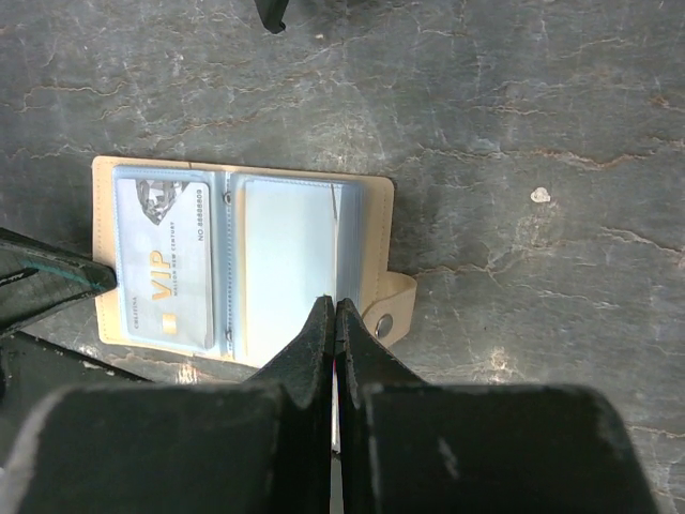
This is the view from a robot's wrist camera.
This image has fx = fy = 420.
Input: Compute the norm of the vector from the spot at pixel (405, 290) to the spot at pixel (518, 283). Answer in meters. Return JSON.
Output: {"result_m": 0.047}
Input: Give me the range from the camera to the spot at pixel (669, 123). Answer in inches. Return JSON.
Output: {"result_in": 5.8}
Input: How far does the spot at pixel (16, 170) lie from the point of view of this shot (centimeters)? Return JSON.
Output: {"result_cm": 24.7}
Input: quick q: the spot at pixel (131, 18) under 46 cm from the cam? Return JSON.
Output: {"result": true}
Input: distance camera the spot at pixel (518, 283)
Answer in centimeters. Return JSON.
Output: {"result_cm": 17.6}
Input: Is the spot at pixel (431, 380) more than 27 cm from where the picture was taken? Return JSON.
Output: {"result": false}
